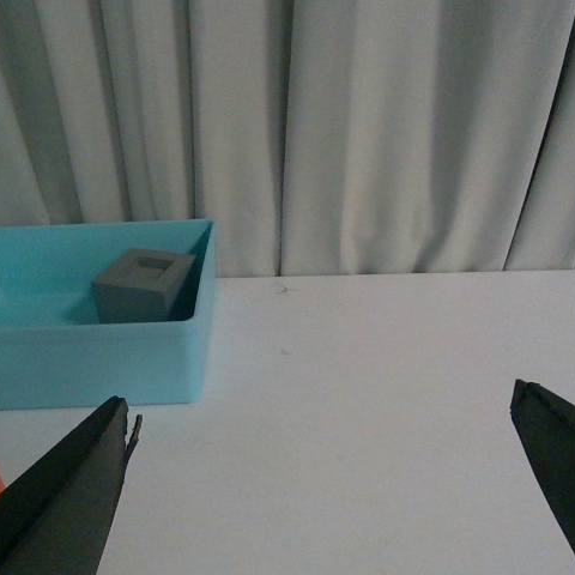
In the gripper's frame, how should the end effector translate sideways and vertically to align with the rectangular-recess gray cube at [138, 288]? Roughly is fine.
left: 0.14 m / down: 0.18 m

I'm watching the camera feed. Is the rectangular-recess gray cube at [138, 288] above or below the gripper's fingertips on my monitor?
above

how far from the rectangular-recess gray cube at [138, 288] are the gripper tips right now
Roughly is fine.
0.42 m

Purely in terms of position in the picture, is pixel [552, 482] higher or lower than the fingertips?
lower

